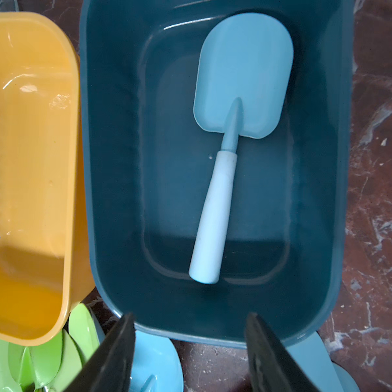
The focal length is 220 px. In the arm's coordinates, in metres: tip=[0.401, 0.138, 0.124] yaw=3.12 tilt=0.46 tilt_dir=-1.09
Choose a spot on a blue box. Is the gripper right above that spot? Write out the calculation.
Blue box: at (119, 170)
Going straight down, the gripper lands at: (215, 258)
Gap right in the image ≈ -0.082 m
Gap up in the image ≈ 0.065 m
Image right, in the arm's axes = (cos(yaw), sin(yaw)) = (cos(3.12), sin(3.12)) = (-1.000, 0.022)
Image up, in the arm's axes = (-sin(yaw), cos(yaw)) = (-0.022, -1.000)
Move = gap right * image right + gap up * image up = -0.082 * (-1.000, 0.022) + 0.065 * (-0.022, -1.000) = (0.081, -0.067) m
New position = tip + move = (0.401, 0.138) + (0.081, -0.067) = (0.482, 0.071) m
Length of the move = sqrt(0.081^2 + (-0.067)^2) = 0.105 m
Lined up (within 0.02 m)? 0.105 >= 0.02, so no
